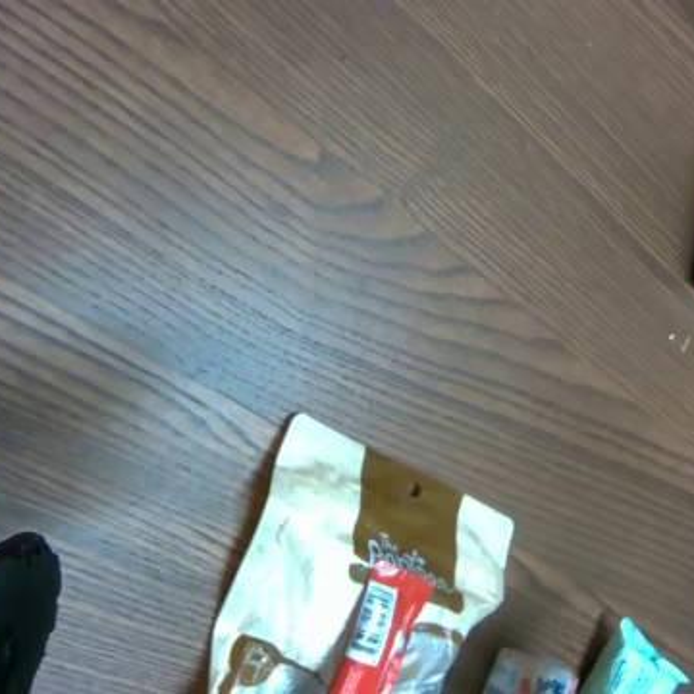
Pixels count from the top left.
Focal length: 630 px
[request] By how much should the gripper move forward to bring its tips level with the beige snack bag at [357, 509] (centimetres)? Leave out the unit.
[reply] 15.2
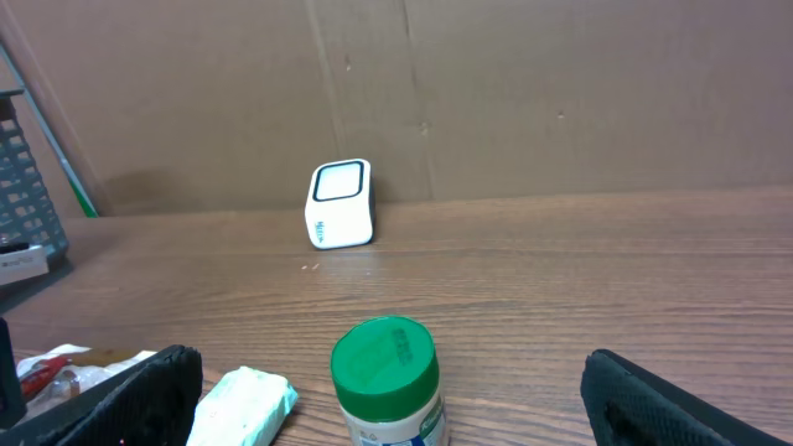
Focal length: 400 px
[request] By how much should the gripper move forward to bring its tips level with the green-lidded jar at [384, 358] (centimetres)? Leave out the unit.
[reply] 11.3
